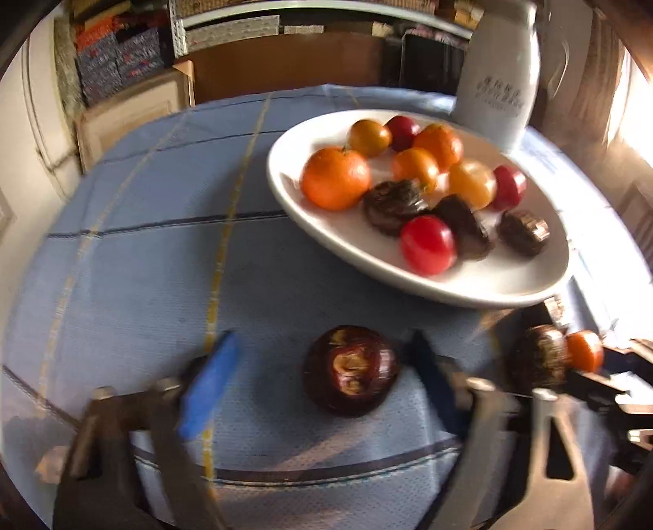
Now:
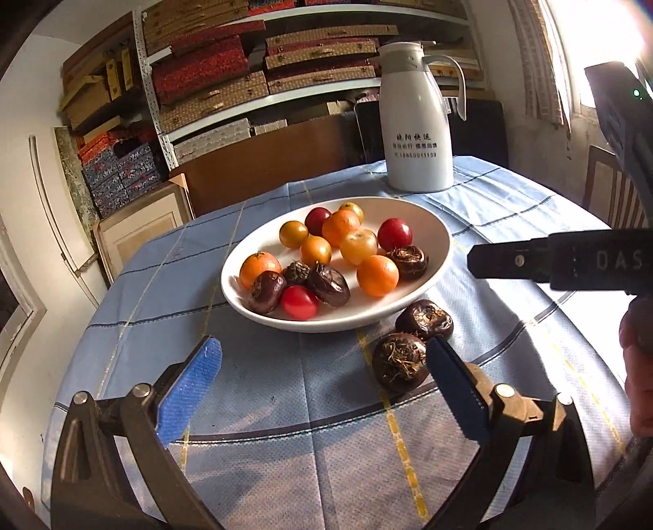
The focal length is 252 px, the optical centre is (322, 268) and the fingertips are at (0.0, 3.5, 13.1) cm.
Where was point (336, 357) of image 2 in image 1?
[459, 340]
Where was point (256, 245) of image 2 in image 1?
[308, 140]
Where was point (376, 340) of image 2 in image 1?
[500, 323]
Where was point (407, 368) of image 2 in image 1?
[557, 378]
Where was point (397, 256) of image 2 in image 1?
[516, 218]
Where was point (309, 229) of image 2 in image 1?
[394, 139]
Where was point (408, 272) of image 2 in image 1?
[528, 245]
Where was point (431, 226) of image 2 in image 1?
[533, 192]
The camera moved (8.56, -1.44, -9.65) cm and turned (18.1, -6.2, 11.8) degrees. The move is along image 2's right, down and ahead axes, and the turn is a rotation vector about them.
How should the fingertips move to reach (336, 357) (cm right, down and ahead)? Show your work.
In image 1: (459, 340)
Lens distortion: too large to triangulate
Estimated depth ≈ 19.1 cm
Right of the camera ≈ 1.0 cm
Down from the camera ≈ 7.1 cm
Offset = (right, down, depth) - fingertips = (1.0, 7.1, 19.1) - (0.0, 3.5, 13.1) = (1.0, 3.6, 6.0) cm
If I closed now, would that point be between the fingertips? no
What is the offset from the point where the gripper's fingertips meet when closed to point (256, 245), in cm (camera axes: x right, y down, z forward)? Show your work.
In image 1: (308, 140)
Lens distortion: small
Corrected for the turn = (308, 140) rotated by (-18.1, 6.2, -11.8) degrees = (320, 231)
Parallax in x = 320 - 256 = 64 px
Pixels from centre = 320 - 322 = -2 px
Depth = (focal length · move right - pixels from centre · move ahead) / parallax = (252 · 8.56 - (-2) · (-9.65)) / 64 = (2157.12 - 19.3) / 64 = 2137.82 / 64 = 33.4 cm
Right of the camera ≈ -9.1 cm
Down from the camera ≈ -3.2 cm
Offset = (right, down, depth) - fingertips = (-9.1, -3.2, 33.4) - (0.0, 3.5, 13.1) = (-9.1, -6.7, 20.3) cm
If I closed now, would that point be between the fingertips? no
